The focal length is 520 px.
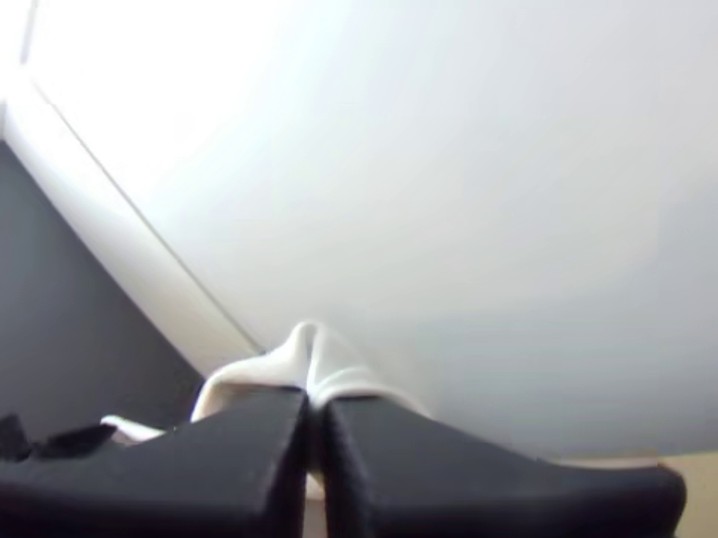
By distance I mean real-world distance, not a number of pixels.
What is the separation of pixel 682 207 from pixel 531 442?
23.07 inches

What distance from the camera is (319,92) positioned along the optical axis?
0.667m

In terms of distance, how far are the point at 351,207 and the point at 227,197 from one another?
29.0 centimetres

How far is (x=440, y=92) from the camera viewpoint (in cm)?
57.0

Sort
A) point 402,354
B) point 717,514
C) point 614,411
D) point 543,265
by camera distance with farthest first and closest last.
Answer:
point 402,354, point 614,411, point 543,265, point 717,514

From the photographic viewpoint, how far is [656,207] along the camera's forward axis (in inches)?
19.98

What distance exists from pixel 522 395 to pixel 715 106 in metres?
0.585

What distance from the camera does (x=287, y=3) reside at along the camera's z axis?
0.590 m

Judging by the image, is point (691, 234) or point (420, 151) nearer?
point (691, 234)

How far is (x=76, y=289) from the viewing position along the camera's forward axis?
1588mm

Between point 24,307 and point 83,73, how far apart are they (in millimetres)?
928

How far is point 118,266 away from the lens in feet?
5.133

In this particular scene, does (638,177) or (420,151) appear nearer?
(638,177)

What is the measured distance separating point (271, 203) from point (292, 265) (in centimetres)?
14.1

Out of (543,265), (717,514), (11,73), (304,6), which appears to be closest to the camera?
(717,514)

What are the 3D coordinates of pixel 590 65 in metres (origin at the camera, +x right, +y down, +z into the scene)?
(0.233, -0.199, 0.452)

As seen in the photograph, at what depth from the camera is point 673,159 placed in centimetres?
46.1

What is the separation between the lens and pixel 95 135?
1.081 meters

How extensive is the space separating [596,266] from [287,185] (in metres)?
0.488

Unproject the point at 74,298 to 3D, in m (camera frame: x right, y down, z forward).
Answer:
(-0.962, 0.105, 1.578)

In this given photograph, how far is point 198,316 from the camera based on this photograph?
1420 mm

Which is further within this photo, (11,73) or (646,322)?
(11,73)

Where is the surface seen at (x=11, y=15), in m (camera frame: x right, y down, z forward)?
(-0.843, -0.624, 0.951)
